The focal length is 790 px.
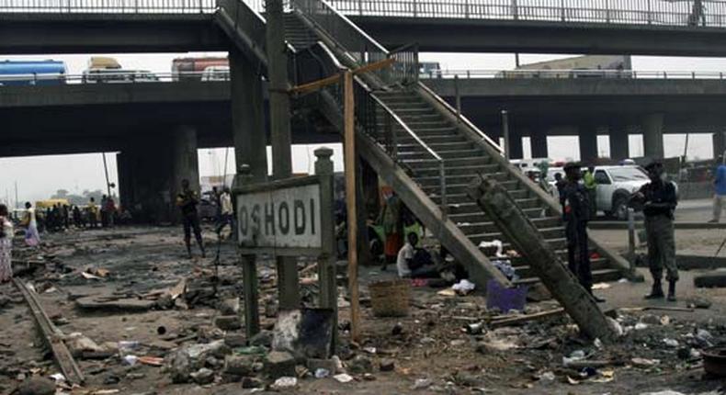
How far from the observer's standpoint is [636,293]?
11.2 m

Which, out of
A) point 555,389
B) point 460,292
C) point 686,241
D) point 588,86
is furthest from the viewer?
point 588,86

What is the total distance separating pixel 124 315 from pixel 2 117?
32.1 meters

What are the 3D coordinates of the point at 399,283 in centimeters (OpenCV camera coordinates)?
(44, 105, 967)

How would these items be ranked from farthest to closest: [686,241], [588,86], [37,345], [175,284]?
[588,86], [686,241], [175,284], [37,345]

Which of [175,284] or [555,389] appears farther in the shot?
[175,284]

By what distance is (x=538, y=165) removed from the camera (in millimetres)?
38656

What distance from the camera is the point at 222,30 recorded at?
98.7ft

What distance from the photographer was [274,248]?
743 cm

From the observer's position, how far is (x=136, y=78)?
1545 inches

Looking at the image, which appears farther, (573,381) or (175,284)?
(175,284)

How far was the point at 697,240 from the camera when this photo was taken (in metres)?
17.4

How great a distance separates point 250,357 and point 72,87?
109 feet

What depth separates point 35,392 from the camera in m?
6.39

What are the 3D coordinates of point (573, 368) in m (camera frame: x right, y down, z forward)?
(1.74, 1.41, 6.53)

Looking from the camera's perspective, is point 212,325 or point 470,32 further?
point 470,32

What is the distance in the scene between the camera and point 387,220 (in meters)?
15.7

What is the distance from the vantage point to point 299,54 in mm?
17922

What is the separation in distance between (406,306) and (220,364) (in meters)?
3.31

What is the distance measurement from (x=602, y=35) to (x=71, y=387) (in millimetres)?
37682

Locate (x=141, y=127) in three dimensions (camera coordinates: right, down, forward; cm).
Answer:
(-1302, -414, 4662)

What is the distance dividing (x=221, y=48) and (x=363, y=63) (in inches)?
594

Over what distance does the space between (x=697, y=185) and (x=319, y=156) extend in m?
41.2
